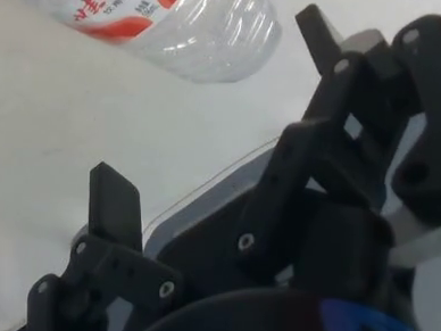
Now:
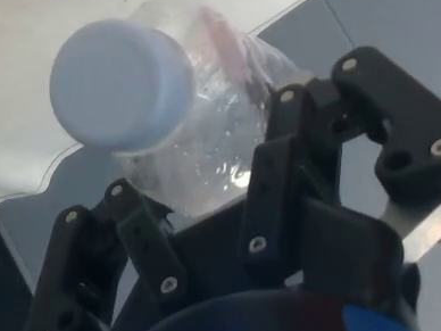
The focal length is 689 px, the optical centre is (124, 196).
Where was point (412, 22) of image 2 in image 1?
out of view
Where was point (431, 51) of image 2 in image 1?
out of view
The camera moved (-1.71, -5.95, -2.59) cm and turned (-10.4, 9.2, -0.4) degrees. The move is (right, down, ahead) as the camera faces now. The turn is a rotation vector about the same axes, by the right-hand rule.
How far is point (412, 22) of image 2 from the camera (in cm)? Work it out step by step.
Match in image 1: out of view, so can't triangulate
Depth by eye ≈ 114.7 cm
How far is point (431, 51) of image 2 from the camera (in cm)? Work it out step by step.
Match in image 1: out of view, so can't triangulate
Depth by eye ≈ 114.6 cm
